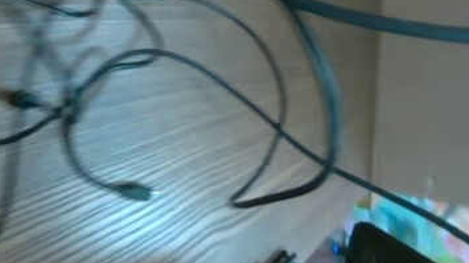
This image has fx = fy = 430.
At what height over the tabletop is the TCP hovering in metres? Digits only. 0.184
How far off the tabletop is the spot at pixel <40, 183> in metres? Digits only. 0.000
